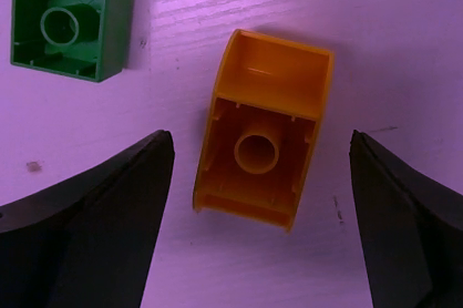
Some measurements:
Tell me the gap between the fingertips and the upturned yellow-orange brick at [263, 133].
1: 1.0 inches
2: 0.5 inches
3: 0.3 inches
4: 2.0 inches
1
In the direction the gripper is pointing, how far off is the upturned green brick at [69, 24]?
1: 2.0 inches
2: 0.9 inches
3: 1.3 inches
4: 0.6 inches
3
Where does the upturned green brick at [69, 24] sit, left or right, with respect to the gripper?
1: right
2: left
2
